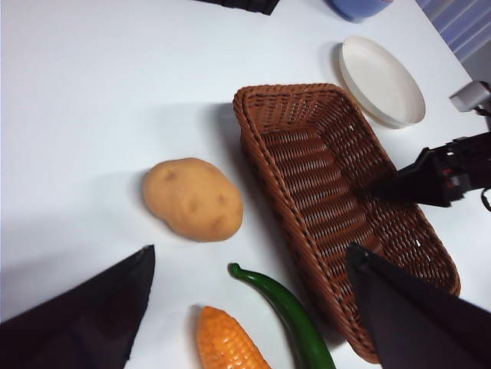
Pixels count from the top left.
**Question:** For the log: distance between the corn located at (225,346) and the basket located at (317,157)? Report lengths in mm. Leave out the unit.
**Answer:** 267

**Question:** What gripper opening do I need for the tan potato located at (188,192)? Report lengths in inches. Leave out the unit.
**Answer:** 3.6

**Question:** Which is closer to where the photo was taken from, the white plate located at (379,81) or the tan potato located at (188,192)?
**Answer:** tan potato

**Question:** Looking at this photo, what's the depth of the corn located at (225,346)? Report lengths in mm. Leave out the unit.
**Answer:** 263

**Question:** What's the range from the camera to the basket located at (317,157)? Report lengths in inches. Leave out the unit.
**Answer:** 17.8

